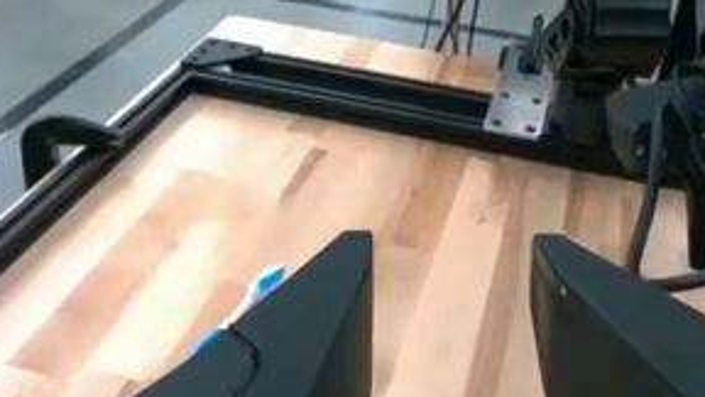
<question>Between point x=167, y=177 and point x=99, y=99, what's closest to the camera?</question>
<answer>Point x=167, y=177</answer>
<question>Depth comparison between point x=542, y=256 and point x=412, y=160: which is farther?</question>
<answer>Point x=412, y=160</answer>
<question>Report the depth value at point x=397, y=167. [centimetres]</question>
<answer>66.5 cm</answer>
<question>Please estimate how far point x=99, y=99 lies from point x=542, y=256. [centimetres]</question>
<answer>238.8 cm</answer>
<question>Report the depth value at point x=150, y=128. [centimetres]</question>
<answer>69.2 cm</answer>
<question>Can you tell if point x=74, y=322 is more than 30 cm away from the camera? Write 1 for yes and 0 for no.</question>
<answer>1</answer>
